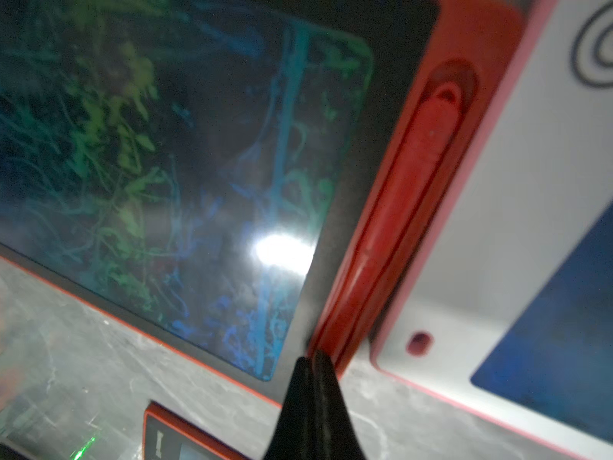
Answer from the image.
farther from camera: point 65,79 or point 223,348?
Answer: point 223,348
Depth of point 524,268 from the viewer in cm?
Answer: 6.4
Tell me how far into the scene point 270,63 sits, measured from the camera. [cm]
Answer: 6.1
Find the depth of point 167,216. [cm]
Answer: 8.7
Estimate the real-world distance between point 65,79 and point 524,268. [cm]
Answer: 13.8
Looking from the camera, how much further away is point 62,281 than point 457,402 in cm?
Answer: 3.3
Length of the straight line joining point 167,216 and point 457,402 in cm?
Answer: 11.3
